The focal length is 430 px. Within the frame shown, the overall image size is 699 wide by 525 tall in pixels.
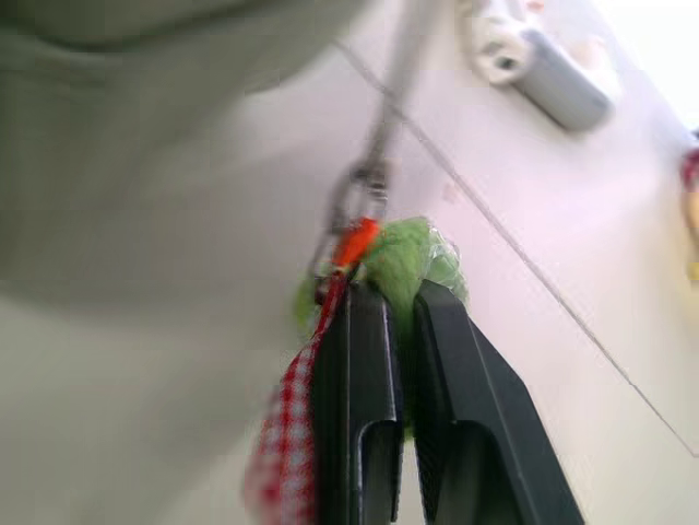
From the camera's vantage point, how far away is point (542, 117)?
29.0cm

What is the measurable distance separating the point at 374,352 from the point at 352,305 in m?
0.01

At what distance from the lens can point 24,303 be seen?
0.298 feet

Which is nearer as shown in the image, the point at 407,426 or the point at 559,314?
the point at 407,426

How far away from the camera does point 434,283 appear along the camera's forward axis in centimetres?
8.6

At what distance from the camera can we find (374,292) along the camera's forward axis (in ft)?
0.27

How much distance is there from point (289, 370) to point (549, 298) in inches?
7.00

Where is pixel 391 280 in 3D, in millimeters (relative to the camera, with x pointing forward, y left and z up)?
(83, -9, -4)

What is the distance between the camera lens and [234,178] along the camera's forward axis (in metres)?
0.13

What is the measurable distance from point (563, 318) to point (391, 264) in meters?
0.16

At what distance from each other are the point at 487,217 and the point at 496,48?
104mm

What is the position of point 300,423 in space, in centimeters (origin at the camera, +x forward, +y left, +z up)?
(6.2, 0.6, -2.3)

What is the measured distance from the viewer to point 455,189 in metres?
0.20

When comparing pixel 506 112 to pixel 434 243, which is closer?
pixel 434 243

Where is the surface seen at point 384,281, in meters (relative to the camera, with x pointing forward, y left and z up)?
(0.083, -0.008, -0.004)

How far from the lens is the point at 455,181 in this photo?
0.663 ft

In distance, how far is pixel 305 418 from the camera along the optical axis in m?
0.06

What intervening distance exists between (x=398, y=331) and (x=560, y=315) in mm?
166

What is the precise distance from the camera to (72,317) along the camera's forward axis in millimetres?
95

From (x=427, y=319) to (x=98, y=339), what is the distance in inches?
2.88
